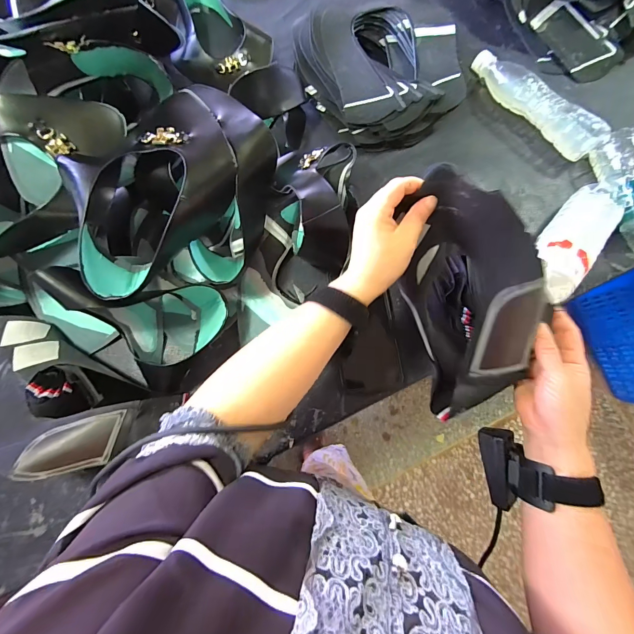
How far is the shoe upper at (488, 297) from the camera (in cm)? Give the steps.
Edges: (438, 164), (497, 394)
Physical size ≈ 23.8 cm
Size in the image = √((497 - 438)² + (394 - 164)²) = 237 px
Focal length ≈ 340 px
Distance from the camera = focal length · physical size / size in the image = 340 · 23.8 / 237 = 34.1 cm
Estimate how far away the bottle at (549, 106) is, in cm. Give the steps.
Edges: (473, 60), (596, 147)
Physical size ≈ 23.7 cm
Size in the image = √((596 - 473)² + (147 - 60)²) = 151 px
Distance from the camera = focal length · physical size / size in the image = 340 · 23.7 / 151 = 53.4 cm
